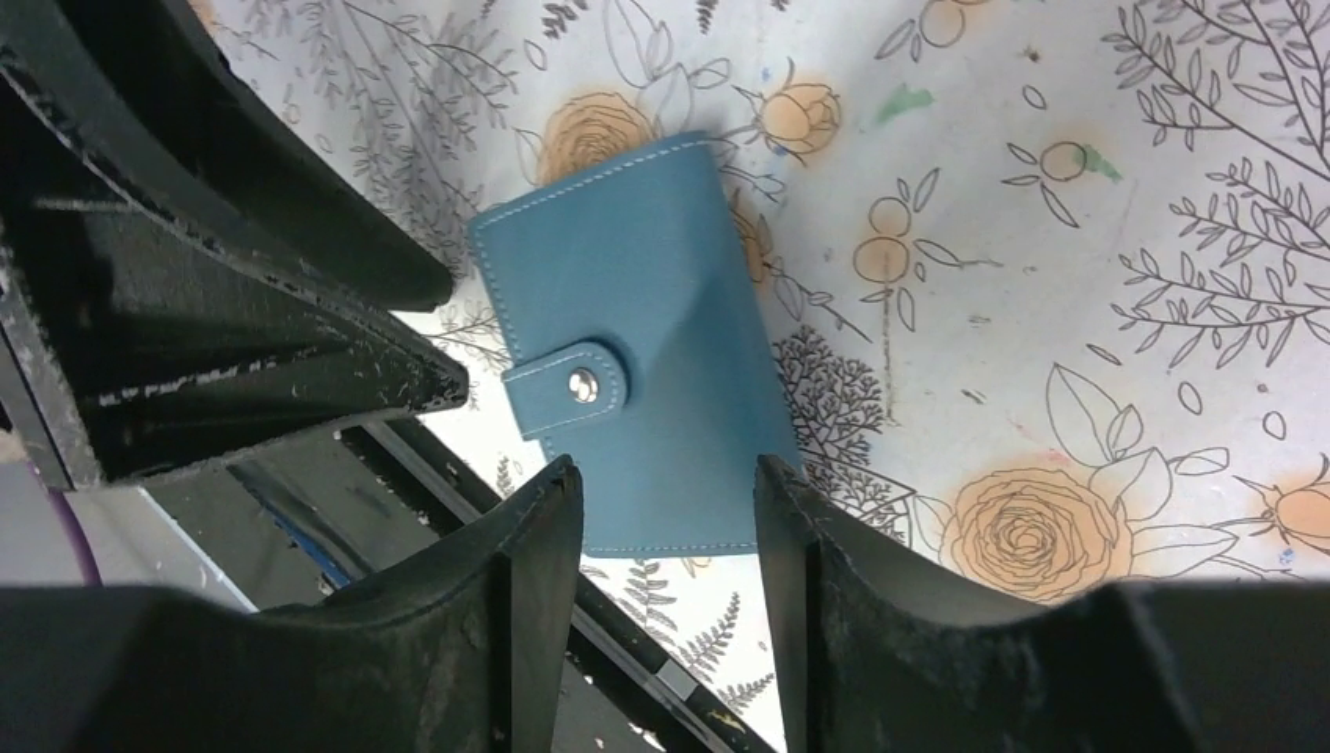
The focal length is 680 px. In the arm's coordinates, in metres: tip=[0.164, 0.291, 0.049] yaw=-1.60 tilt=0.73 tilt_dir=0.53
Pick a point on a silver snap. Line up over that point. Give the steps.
Silver snap: at (584, 388)
Where the gripper would land: (714, 430)
Gap right in the image ≈ -0.035 m
Gap up in the image ≈ 0.009 m
Image right, in the arm's axes = (cos(yaw), sin(yaw)) = (cos(-1.60), sin(-1.60)) = (-0.029, -1.000)
Image up, in the arm's axes = (-sin(yaw), cos(yaw)) = (1.000, -0.029)
Move = gap right * image right + gap up * image up = -0.035 * (-0.029, -1.000) + 0.009 * (1.000, -0.029) = (0.010, 0.035) m
Goal = tip + move = (0.164, 0.291) + (0.010, 0.035) = (0.174, 0.326) m
Distance to move = sqrt(0.010^2 + 0.035^2) = 0.036 m
Lined up to begin with (within 0.02 m)? 0.036 >= 0.02, so no
